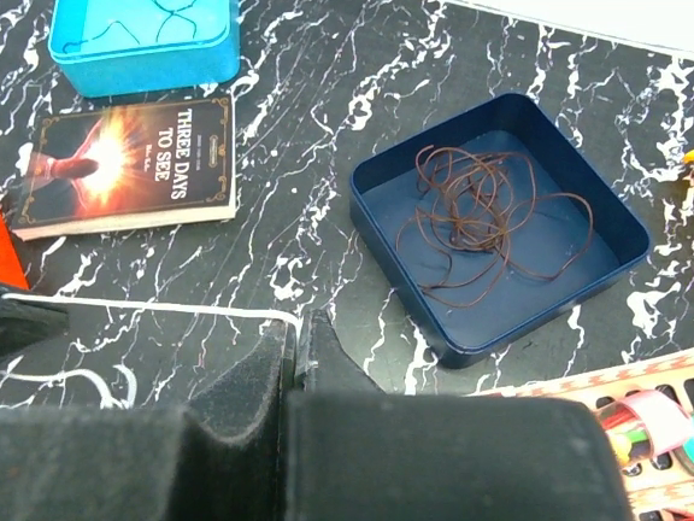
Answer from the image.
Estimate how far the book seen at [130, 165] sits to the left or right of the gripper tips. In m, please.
0.183m left
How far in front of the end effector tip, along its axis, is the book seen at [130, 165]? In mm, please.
Roughly 321mm
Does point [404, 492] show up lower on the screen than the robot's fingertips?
Yes
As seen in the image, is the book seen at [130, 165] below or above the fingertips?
Above
